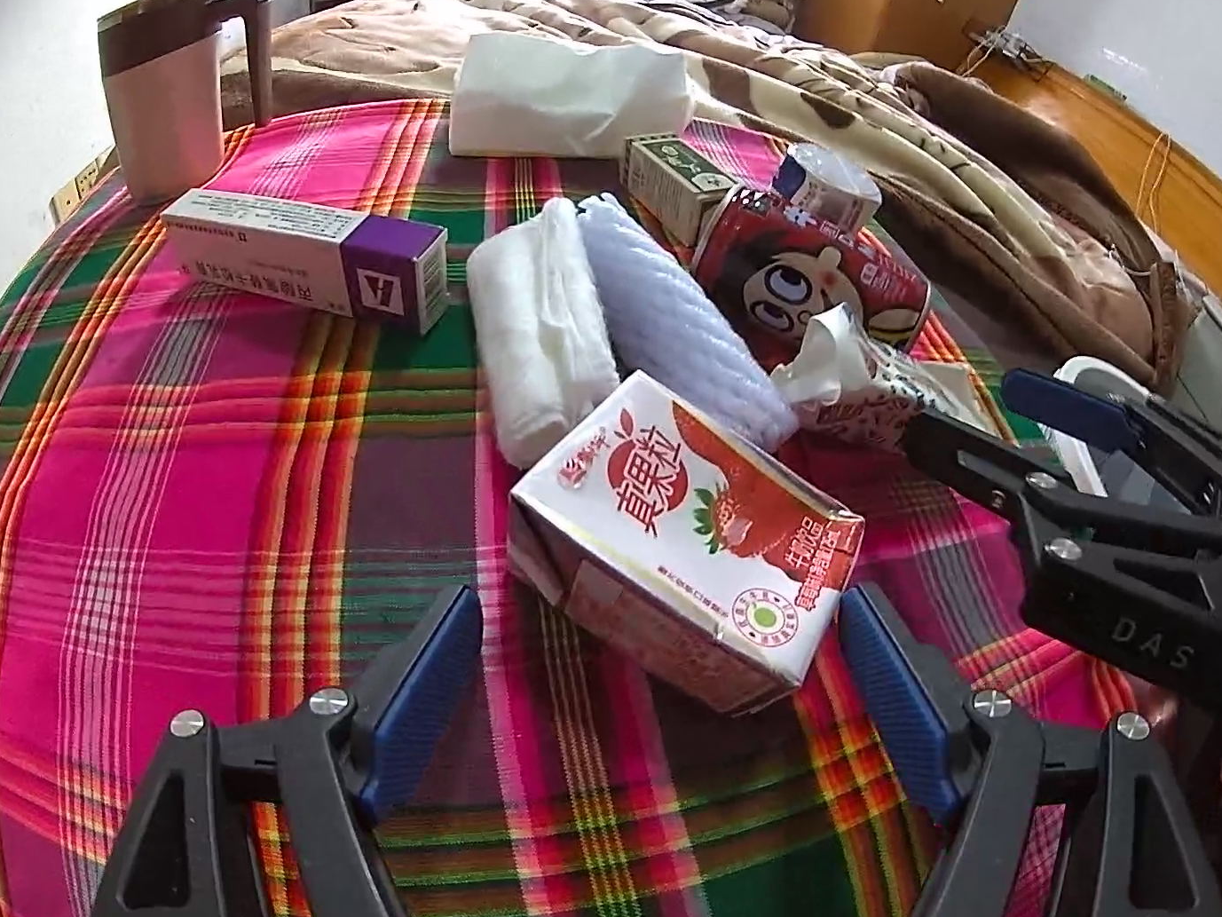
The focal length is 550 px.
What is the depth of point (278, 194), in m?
0.210
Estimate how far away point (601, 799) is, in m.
0.105
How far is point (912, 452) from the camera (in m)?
0.146
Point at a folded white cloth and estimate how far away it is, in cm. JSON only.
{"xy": [542, 329], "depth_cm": 15.0}
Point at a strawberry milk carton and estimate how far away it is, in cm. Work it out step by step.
Position in the image: (692, 533)
Edge pixels: (546, 454), (821, 640)
Size in pixels = √((821 − 546)² + (640 − 454)²) = 332 px
Real size ≈ 7.0 cm
Depth = focal length × real size ÷ size in pixels = 550 × 7.0 ÷ 332 = 11.6 cm
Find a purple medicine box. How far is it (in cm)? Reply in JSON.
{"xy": [312, 249], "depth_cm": 15.1}
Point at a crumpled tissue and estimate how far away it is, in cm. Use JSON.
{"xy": [826, 358], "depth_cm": 14.7}
